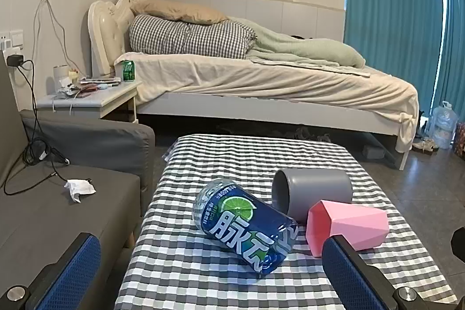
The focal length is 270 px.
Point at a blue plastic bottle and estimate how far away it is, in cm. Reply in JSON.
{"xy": [245, 232], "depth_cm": 26.2}
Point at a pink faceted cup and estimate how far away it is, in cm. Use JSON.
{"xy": [346, 226], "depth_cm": 26.8}
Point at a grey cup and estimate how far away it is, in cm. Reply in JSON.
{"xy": [313, 196], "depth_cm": 32.6}
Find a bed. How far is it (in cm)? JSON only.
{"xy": [265, 78], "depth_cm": 148.5}
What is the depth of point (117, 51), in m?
1.592
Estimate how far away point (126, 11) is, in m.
1.705
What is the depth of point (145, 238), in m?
0.319
